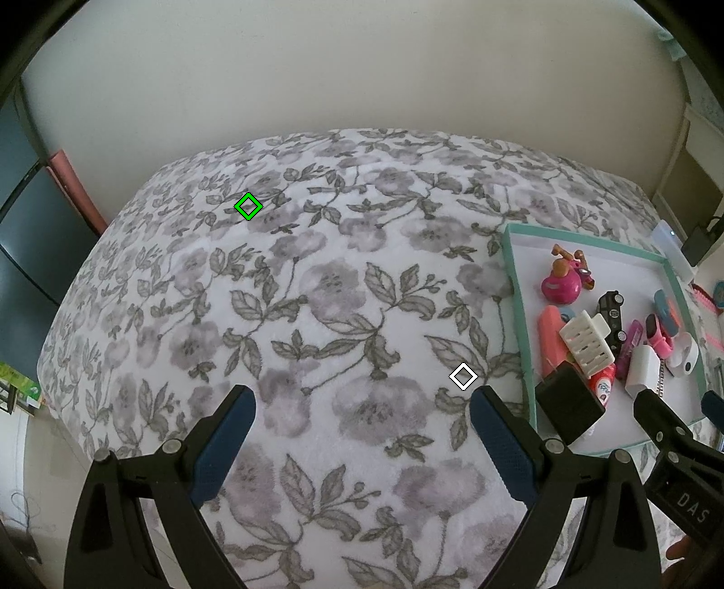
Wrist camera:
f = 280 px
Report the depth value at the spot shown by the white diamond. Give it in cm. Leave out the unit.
21.8
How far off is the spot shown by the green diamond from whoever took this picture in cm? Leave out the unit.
37.9
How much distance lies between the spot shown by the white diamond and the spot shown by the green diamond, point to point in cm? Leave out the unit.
37.2
